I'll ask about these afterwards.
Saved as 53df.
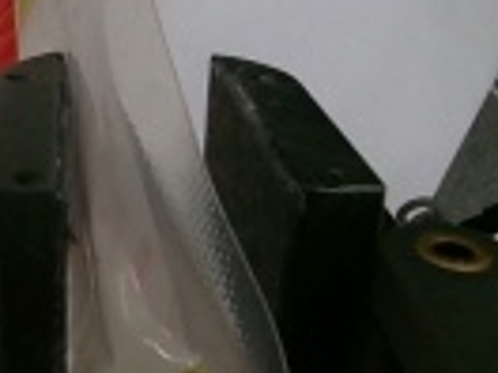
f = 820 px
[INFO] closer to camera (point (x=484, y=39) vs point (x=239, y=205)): Point (x=239, y=205)
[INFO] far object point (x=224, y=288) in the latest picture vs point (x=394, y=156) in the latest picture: Point (x=394, y=156) in the latest picture
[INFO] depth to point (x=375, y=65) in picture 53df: 449 mm
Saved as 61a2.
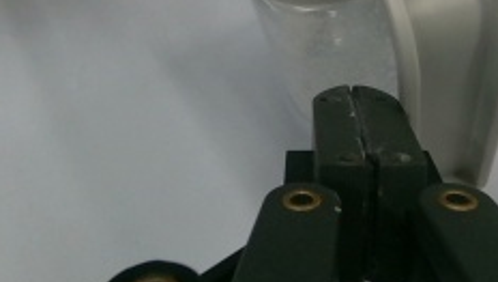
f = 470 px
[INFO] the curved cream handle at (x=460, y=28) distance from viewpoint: 100 mm
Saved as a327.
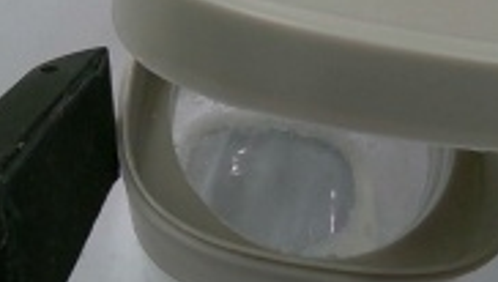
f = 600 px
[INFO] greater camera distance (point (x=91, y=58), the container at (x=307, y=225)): The container at (x=307, y=225)
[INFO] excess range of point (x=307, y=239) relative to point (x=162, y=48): 132 mm
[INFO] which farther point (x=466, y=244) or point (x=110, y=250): Point (x=110, y=250)
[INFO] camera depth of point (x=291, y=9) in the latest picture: 65 mm
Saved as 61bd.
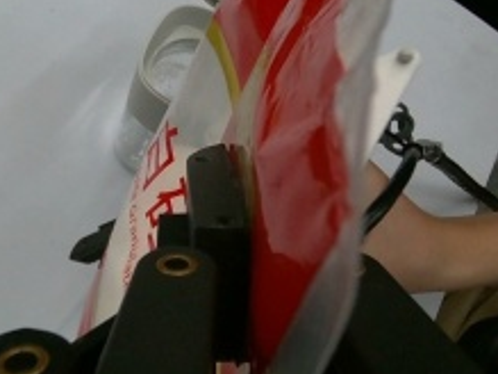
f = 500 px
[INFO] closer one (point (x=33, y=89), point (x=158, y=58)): Point (x=158, y=58)
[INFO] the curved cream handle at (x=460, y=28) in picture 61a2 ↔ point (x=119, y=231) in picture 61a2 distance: 130 mm
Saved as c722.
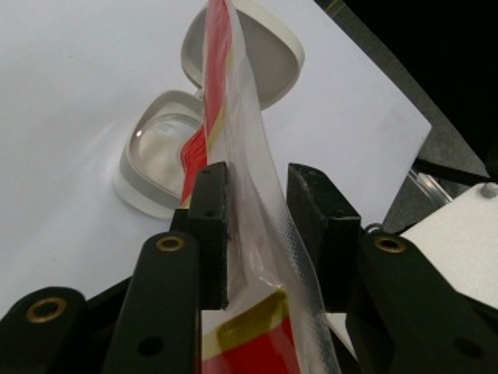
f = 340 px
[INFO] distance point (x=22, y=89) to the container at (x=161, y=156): 154 mm
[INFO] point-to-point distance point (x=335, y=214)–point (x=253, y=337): 37 mm
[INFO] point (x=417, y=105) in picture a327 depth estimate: 67 mm
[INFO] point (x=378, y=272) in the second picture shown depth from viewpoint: 78 mm
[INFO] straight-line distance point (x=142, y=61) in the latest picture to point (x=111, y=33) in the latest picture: 41 mm
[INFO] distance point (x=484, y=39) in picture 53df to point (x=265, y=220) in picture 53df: 435 mm
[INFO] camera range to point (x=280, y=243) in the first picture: 85 mm
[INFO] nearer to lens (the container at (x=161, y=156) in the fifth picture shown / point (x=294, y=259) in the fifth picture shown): Point (x=294, y=259) in the fifth picture shown
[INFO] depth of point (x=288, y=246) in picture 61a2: 63 mm
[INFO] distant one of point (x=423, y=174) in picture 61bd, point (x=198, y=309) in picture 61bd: Point (x=423, y=174) in picture 61bd
